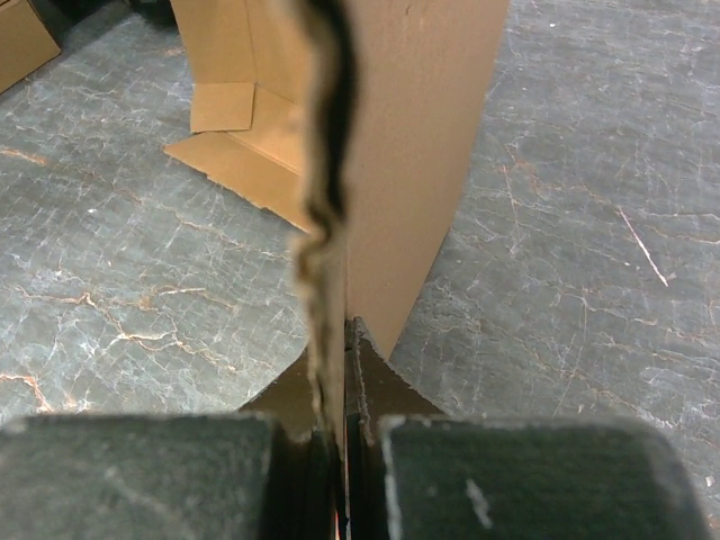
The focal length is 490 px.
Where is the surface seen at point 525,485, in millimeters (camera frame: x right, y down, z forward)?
(11, 14, 31)

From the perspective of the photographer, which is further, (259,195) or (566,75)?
(566,75)

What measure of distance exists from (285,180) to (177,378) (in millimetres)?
169

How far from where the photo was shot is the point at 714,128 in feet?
1.298

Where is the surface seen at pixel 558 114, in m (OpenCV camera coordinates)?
(0.167, -0.131, 0.414)

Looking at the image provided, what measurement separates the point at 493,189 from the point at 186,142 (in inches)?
10.09

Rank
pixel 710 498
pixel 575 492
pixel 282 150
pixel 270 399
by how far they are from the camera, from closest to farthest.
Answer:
pixel 575 492 < pixel 270 399 < pixel 710 498 < pixel 282 150

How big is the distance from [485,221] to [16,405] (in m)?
0.347

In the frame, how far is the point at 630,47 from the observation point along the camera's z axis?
1.477ft

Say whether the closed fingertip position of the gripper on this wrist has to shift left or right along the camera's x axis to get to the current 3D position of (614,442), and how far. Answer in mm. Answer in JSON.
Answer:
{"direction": "right", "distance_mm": 23}

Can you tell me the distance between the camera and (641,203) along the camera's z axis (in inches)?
14.34

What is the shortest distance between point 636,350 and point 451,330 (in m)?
0.115

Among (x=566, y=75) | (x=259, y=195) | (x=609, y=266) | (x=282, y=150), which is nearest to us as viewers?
(x=609, y=266)

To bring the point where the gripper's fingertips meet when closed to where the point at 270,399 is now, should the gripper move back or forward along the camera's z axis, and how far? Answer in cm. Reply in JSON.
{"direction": "back", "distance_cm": 6.5}

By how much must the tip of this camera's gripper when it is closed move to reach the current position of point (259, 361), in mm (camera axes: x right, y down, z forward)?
(-61, 43, 169)

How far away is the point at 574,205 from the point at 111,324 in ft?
1.139

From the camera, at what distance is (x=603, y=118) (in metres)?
0.408

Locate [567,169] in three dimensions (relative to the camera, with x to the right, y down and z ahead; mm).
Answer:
(162, -79, 383)

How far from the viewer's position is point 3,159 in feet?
1.397

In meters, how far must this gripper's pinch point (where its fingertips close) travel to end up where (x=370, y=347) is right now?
0.034

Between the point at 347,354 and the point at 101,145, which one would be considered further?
the point at 101,145

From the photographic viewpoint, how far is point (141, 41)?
49.9 cm

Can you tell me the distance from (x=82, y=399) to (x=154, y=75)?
31.8cm

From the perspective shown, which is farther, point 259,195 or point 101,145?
point 101,145

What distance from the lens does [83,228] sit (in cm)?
38.1

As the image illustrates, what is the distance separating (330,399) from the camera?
0.085 meters

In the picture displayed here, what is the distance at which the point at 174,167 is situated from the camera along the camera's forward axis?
408 mm
